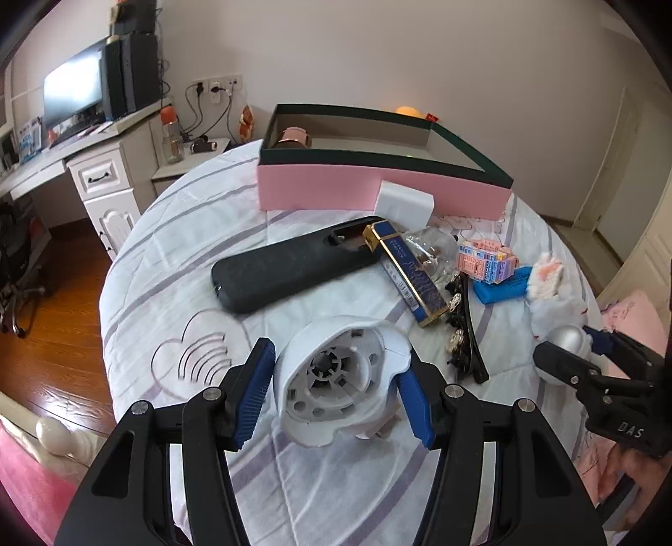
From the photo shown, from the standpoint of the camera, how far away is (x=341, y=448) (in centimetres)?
10.2

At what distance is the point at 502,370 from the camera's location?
136 mm

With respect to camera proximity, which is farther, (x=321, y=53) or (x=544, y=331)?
(x=321, y=53)

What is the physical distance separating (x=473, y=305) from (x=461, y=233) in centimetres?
9.3

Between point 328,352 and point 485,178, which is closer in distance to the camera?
point 328,352

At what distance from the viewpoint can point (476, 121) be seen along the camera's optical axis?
1.200 meters

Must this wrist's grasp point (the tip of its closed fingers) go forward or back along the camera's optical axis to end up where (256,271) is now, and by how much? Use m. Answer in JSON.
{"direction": "forward", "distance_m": 0.031}

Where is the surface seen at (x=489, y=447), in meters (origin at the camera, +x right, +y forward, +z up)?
(0.089, 0.100, -0.095)

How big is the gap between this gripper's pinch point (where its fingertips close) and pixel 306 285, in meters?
0.048

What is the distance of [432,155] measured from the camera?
1.275ft

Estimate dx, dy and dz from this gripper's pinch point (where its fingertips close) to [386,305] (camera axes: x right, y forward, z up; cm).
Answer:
(3.8, 3.6, 1.6)

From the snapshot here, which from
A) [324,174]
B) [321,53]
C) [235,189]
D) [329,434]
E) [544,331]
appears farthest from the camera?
[321,53]

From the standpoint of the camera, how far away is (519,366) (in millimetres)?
137

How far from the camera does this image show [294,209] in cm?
23.1

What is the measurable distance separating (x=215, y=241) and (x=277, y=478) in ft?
0.554

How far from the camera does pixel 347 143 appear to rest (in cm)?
37.2

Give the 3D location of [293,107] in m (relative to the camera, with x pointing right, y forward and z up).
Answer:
(-0.057, 0.346, 0.269)

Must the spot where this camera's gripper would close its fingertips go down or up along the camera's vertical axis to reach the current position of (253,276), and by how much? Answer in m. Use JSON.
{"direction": "up", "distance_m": 0.034}

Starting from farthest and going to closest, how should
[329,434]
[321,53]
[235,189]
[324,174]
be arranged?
[321,53] > [235,189] > [324,174] > [329,434]

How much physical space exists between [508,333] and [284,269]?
170 mm

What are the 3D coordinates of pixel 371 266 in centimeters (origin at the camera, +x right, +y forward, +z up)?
(3.1, 18.9, 0.7)

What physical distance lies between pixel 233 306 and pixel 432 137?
1.418 ft

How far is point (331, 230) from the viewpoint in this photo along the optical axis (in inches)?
7.70

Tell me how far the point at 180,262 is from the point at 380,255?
0.480ft

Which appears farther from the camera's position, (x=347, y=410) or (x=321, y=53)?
(x=321, y=53)

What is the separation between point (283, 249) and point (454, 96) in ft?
5.054

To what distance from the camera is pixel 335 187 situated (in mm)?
221
